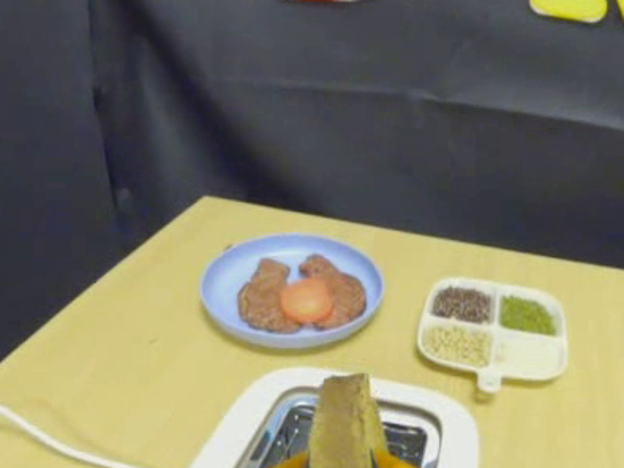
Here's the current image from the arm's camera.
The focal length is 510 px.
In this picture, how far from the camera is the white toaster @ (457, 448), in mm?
About 207 mm from the camera.
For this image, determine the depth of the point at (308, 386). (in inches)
The camera is 9.8 in from the point at (308, 386).
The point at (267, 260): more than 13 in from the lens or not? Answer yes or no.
yes
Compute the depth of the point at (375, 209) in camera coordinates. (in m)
Looks like 0.829 m.
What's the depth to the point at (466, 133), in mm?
I'd estimate 733 mm.
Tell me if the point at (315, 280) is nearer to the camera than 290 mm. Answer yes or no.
no
